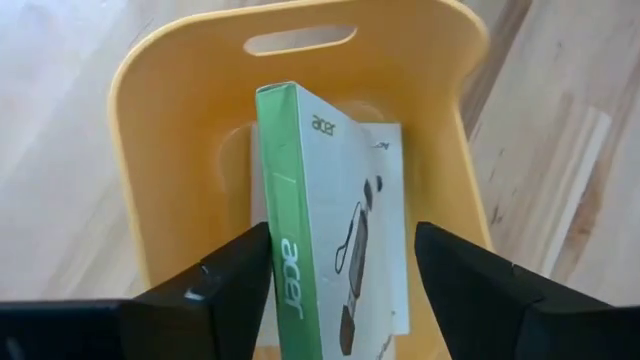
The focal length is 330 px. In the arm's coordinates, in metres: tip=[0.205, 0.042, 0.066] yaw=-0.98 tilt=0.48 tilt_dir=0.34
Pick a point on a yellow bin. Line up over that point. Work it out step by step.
Yellow bin: pixel (387, 74)
Going straight down, the gripper lands at: (321, 231)
Gap right in the image ≈ 0.029 m
Gap up in the image ≈ 0.081 m
Image right, in the arm's axes = (cos(yaw), sin(yaw)) = (cos(-0.98), sin(-0.98)) = (0.557, -0.830)
Image up, in the arm's axes = (-sin(yaw), cos(yaw)) = (0.830, 0.557)
Move = gap right × image right + gap up × image up = 0.029 × (0.557, -0.830) + 0.081 × (0.830, 0.557) = (0.083, 0.021) m
Target = tip + move = (0.205, 0.042) + (0.083, 0.021) = (0.288, 0.063) m
Distance to move = √(0.083² + 0.021²) = 0.086 m
Already lined up (within 0.02 m)? 0.086 ≥ 0.02, so no
